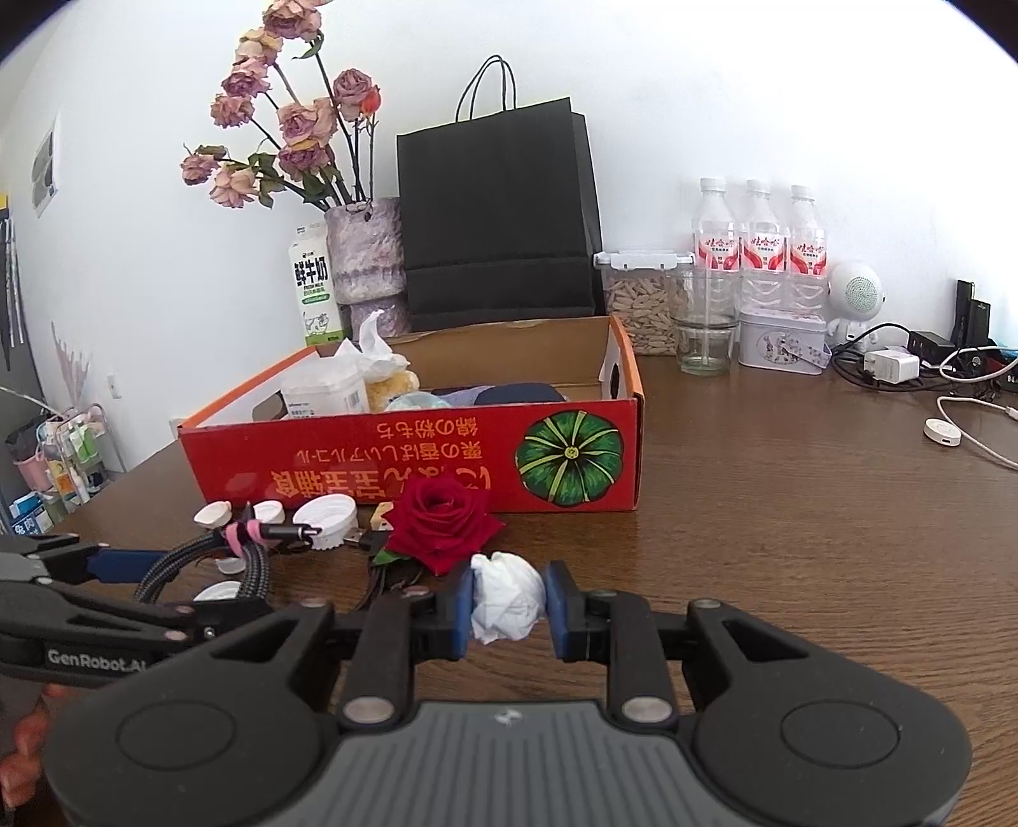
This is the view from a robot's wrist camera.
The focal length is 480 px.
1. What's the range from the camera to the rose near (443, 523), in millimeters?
232 mm
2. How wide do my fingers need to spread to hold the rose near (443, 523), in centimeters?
5.1 cm
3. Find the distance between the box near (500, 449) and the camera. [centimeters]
26.3 cm
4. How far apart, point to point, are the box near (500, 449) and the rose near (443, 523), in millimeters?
56 mm
